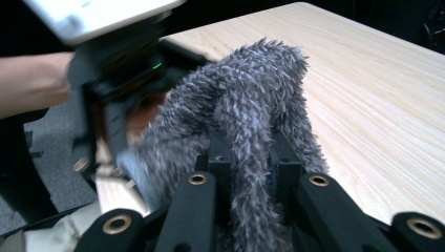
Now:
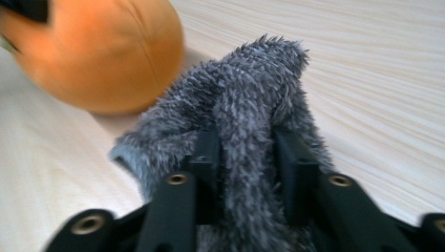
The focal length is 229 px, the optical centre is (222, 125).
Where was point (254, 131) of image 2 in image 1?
moved
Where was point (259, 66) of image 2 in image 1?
moved
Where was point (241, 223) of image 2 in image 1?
moved
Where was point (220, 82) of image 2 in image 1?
moved
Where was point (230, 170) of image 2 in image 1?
moved
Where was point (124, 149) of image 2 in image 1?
moved
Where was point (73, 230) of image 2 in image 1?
on the gripper
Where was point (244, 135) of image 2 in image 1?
moved
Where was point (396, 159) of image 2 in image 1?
out of view
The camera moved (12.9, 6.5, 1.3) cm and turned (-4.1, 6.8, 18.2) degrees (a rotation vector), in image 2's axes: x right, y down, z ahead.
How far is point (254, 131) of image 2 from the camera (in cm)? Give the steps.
In image 1: it moved, so can't triangulate
Depth by eye ≈ 8.0 cm
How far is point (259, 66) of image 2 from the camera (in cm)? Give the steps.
In image 1: it moved, so can't triangulate
Depth by eye ≈ 8.7 cm
